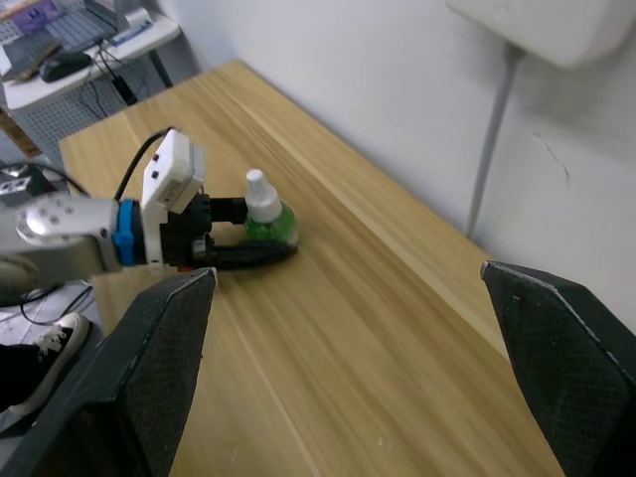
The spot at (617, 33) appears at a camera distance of 6 inches.
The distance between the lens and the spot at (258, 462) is 9 inches.
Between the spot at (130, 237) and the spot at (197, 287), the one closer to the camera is the spot at (197, 287).
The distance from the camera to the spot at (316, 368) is 10 inches.
